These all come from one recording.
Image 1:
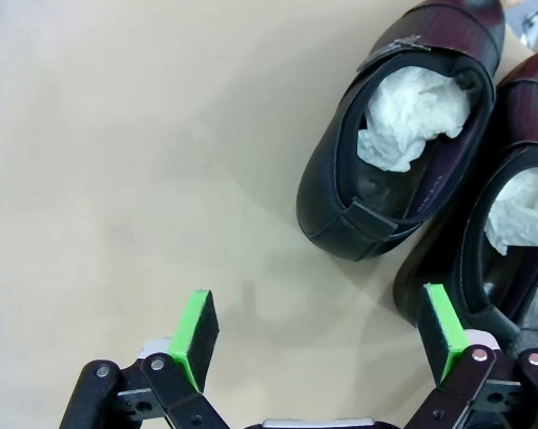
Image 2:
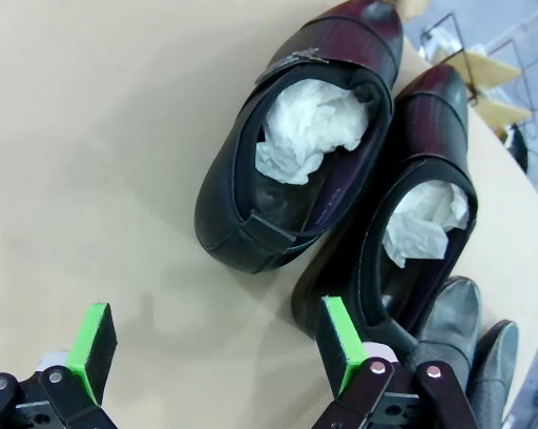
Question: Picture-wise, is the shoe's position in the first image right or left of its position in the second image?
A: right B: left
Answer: A

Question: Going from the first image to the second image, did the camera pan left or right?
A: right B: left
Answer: A

